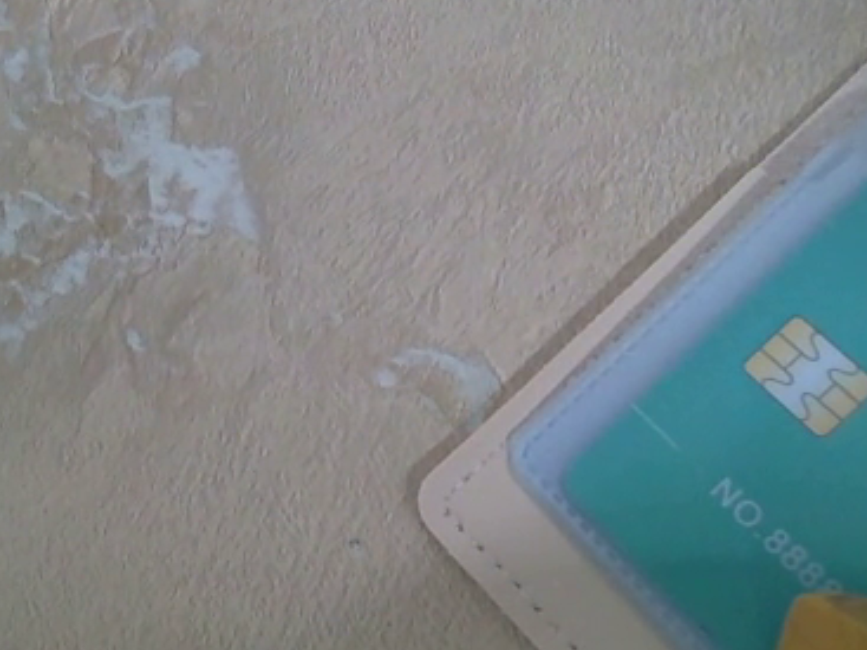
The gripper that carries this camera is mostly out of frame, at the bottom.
am I lined up on the beige folding card holder located at (561,599) to within 1.5 cm
True or false?

false

Looking down the gripper's axis, how far ahead of the tips is the beige folding card holder located at (561,599)? Use a full sentence.

The approach depth from the fingertips to the beige folding card holder located at (561,599) is about 1.0 cm.

Q: in the tool frame, how should the end effector translate to align with the teal-green card located at (856,433)? Use a full sentence.

To line the gripper up with the teal-green card located at (856,433), it should move 5.8 cm right and 1.7 cm up.

Along the gripper's axis, how far is the teal-green card located at (856,433) ahead of the jaws? Use a full sentence.

Counting only the direction the gripper points, the teal-green card located at (856,433) is ahead of the jaw tips by 1.3 cm.

